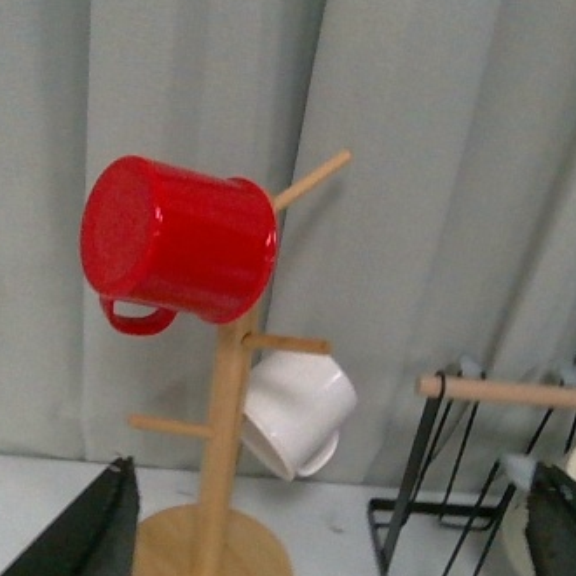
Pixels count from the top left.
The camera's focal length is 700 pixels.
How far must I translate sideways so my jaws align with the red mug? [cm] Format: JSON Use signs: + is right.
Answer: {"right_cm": -4.2}
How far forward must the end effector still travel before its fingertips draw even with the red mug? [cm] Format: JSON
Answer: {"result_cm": 19.7}
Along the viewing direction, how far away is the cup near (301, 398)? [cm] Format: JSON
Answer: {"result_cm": 42.7}
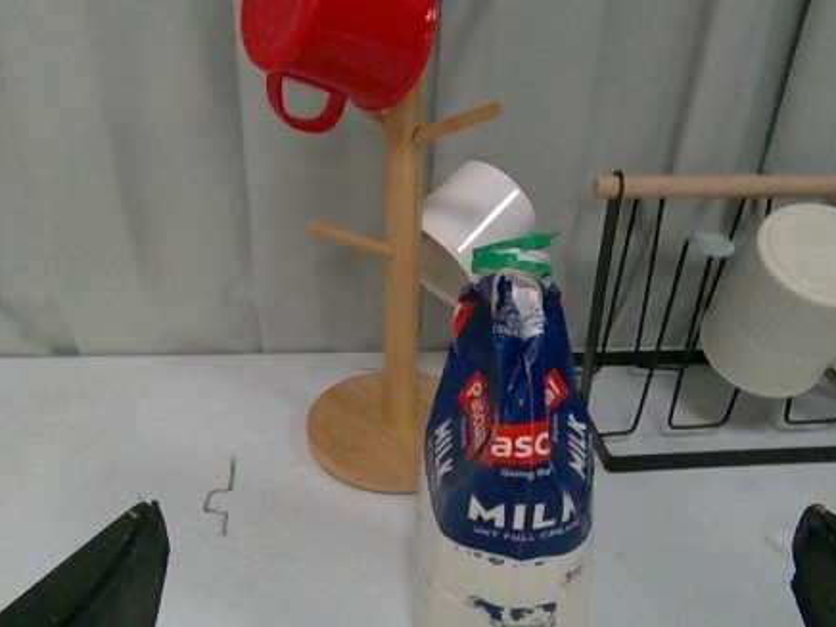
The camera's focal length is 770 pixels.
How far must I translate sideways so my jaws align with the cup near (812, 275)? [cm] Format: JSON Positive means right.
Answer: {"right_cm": 21.5}
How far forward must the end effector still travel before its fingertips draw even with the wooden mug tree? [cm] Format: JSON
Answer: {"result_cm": 34.5}
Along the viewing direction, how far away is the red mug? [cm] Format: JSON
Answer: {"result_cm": 33.2}
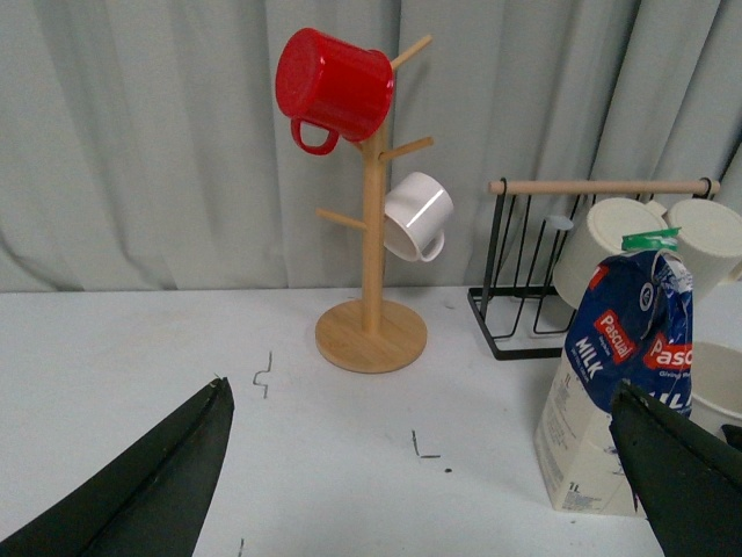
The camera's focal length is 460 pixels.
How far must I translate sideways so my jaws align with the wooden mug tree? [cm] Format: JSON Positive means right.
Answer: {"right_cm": -1.3}
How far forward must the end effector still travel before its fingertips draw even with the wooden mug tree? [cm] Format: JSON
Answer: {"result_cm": 33.6}
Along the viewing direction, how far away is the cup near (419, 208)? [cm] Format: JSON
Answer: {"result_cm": 45.8}
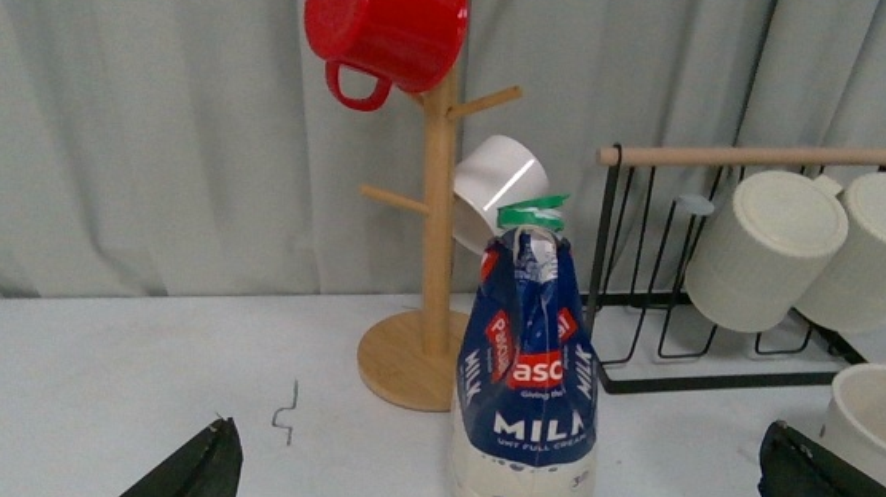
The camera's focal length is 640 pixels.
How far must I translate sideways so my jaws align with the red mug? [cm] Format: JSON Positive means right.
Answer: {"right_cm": -3.1}
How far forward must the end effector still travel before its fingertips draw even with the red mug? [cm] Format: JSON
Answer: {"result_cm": 28.2}
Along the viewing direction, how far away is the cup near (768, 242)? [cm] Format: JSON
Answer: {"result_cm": 40.4}
